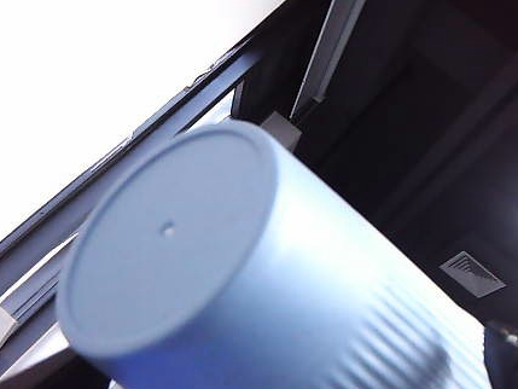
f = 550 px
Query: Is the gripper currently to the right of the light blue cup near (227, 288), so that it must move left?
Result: yep
